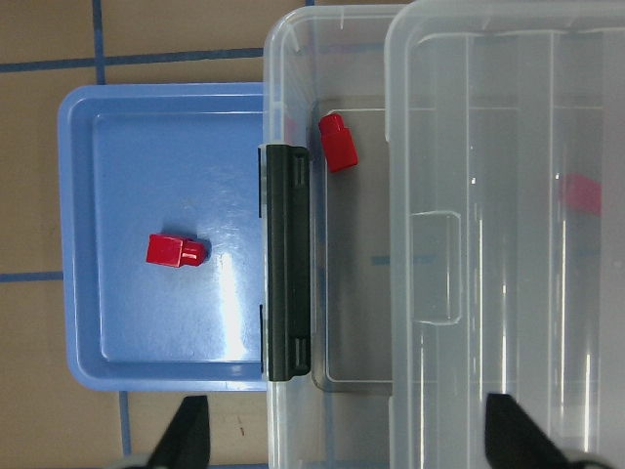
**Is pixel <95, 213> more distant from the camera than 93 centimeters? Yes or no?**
No

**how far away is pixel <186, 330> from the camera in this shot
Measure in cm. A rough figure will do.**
51 centimeters

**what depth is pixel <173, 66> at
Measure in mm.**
502 millimeters

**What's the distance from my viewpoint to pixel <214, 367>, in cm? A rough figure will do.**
51 centimeters

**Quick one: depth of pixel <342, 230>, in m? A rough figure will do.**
0.50 meters

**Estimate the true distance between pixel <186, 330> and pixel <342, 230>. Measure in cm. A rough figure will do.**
21 centimeters

